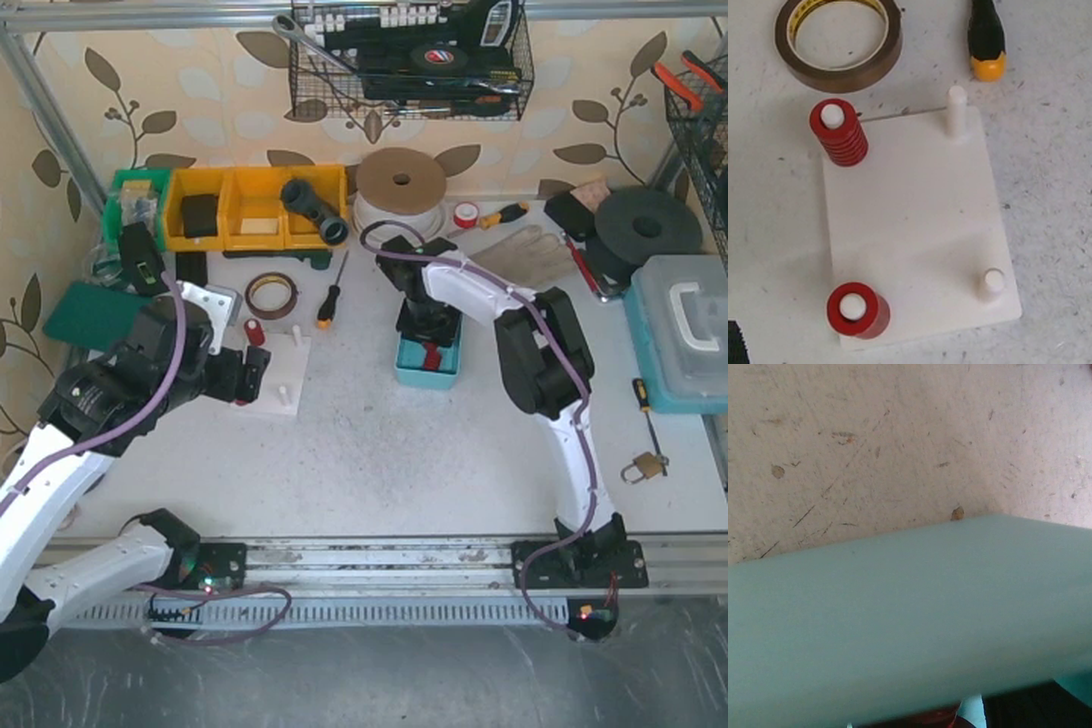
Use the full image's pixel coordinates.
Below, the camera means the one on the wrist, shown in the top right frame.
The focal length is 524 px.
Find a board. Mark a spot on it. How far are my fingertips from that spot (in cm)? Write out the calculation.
Where the fingertips would meet: at (981, 357), depth ≈ 9.5 cm
Board: at (922, 234), depth ≈ 36.1 cm
Ahead = object depth - fingertip depth = 36.1 - 9.5 = 26.6 cm
Right of the fingertips ≈ -3.8 cm
Down from the fingertips ≈ 0.8 cm
Distance = √(ahead² + right² + down²) = √(26.6² + (-3.8)² + 0.8²) = 26.9 cm
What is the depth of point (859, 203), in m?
0.367
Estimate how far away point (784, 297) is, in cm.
35.7
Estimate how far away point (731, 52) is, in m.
0.423
